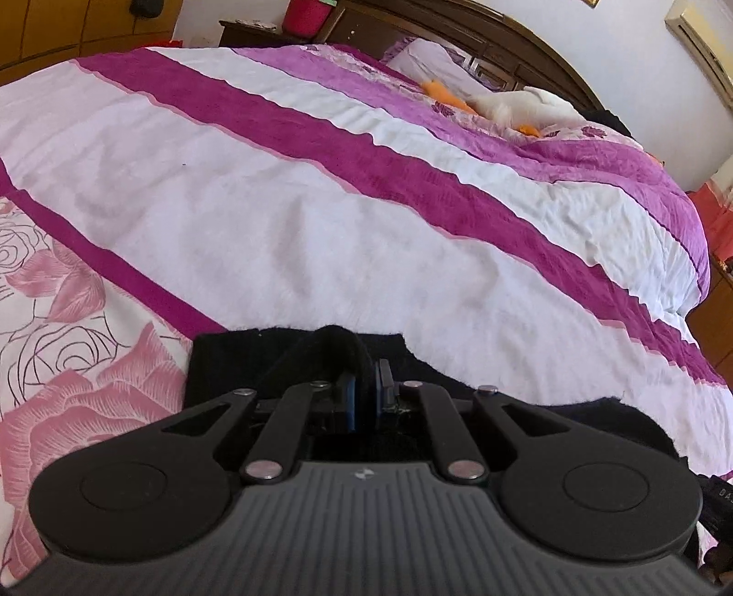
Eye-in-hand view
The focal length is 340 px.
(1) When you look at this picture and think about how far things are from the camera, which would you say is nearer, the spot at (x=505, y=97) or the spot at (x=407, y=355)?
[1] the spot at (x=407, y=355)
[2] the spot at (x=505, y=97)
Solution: [1] the spot at (x=407, y=355)
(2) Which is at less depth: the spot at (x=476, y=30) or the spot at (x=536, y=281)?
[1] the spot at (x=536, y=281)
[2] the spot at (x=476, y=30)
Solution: [1] the spot at (x=536, y=281)
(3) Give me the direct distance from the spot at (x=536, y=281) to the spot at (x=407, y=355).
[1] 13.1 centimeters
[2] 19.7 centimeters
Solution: [2] 19.7 centimeters
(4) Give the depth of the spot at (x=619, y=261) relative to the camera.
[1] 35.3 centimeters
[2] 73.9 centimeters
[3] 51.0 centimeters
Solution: [3] 51.0 centimeters
